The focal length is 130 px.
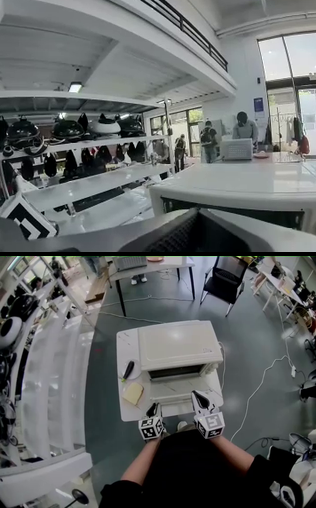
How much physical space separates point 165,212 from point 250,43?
18.206 feet

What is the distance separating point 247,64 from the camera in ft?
12.258

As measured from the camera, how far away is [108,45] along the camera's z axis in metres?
2.030

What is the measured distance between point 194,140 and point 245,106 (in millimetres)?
2548

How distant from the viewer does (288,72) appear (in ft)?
9.331

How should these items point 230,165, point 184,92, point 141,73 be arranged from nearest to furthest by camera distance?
point 230,165 → point 141,73 → point 184,92

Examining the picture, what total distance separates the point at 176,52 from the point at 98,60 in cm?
131.5

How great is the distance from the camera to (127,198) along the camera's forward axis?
71.79 inches

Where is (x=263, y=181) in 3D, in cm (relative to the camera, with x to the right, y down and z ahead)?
(22.1, 11.8, 20.9)

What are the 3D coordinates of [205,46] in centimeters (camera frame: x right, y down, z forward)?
(116.5, -222.9, 330.5)

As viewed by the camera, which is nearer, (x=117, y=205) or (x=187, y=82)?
(x=117, y=205)

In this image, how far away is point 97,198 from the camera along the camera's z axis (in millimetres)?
1855

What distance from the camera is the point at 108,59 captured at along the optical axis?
213.6 centimetres

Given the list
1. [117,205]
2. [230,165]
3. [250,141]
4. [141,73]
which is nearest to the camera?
[230,165]

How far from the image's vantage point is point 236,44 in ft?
13.130

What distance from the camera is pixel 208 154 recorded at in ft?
12.479

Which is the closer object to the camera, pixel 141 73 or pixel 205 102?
pixel 141 73

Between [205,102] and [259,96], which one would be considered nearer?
[259,96]

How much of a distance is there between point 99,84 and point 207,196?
3.773 metres

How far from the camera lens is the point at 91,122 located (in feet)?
5.001

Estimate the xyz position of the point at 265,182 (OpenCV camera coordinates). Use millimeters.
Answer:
(220, 117, 202)

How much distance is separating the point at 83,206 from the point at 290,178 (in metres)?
2.233

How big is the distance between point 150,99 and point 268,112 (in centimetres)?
380.5
